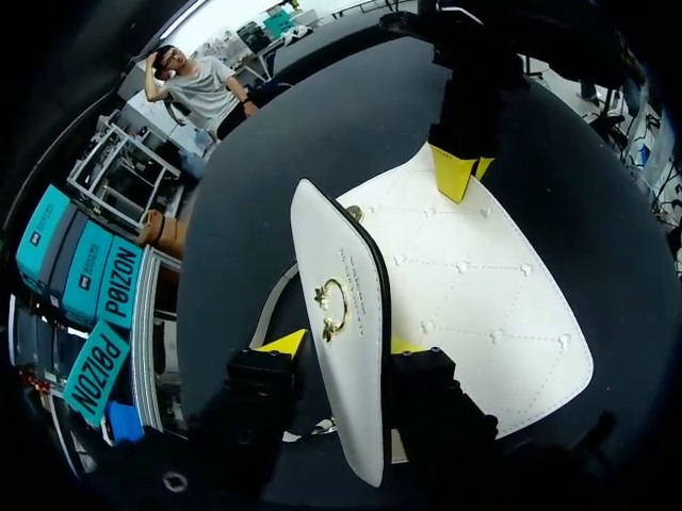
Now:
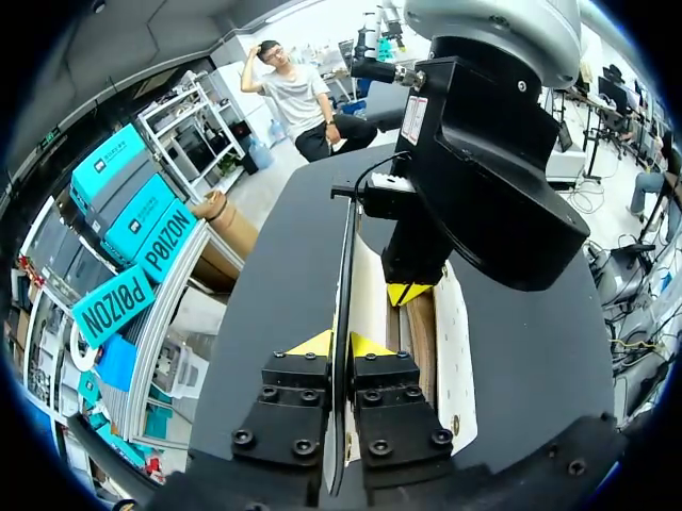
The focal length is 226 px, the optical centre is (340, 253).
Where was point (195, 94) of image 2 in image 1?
[113, 135]
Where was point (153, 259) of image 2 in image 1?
[114, 307]
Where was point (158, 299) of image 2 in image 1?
[133, 346]
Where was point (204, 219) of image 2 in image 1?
[148, 245]
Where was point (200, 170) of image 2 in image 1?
[144, 206]
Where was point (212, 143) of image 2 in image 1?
[145, 174]
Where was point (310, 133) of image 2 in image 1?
[229, 119]
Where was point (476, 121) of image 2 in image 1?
moved
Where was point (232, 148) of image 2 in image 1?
[166, 171]
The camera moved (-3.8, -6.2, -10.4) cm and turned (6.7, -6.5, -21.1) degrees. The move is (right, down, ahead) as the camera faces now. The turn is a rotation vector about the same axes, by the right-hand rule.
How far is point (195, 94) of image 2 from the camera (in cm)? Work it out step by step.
In image 1: (113, 135)
Lens distortion: too large to triangulate
Estimated depth ≈ 220.1 cm
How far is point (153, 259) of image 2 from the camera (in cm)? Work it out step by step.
In image 1: (114, 307)
Lens distortion: too large to triangulate
Estimated depth ≈ 64.0 cm
